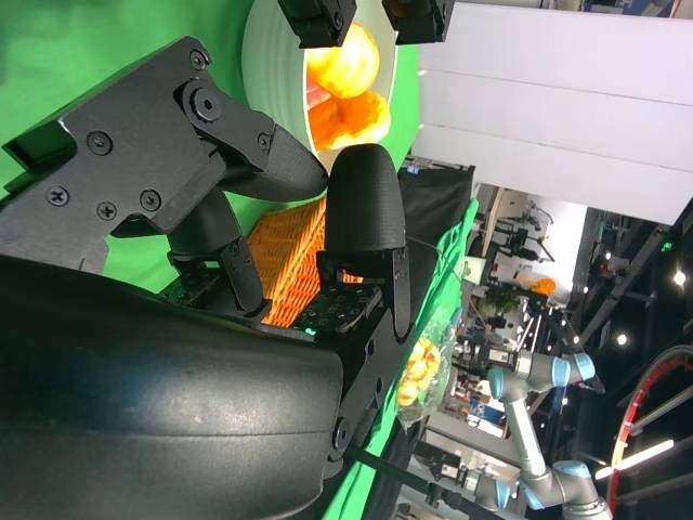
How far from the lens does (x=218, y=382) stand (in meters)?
0.07

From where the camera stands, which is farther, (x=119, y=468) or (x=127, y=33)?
(x=127, y=33)

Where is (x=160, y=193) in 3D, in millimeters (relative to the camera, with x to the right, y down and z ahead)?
(-42, -15, 93)

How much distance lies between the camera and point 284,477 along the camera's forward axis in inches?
3.49

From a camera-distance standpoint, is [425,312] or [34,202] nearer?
[34,202]

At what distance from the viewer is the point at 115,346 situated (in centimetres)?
6.4

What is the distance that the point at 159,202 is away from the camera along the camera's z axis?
9.3cm

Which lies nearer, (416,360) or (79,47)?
(79,47)

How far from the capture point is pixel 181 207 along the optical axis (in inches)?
3.94

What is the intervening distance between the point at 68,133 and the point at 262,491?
78 millimetres

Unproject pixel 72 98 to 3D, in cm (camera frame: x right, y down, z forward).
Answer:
(-17.0, -9.8, 25.4)

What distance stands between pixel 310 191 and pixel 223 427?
9.6cm

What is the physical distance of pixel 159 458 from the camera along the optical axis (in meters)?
0.07

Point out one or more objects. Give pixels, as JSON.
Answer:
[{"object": "bowl", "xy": [272, 65]}]

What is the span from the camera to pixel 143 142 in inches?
3.50

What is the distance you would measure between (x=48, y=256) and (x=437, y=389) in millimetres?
961

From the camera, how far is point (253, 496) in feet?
0.27
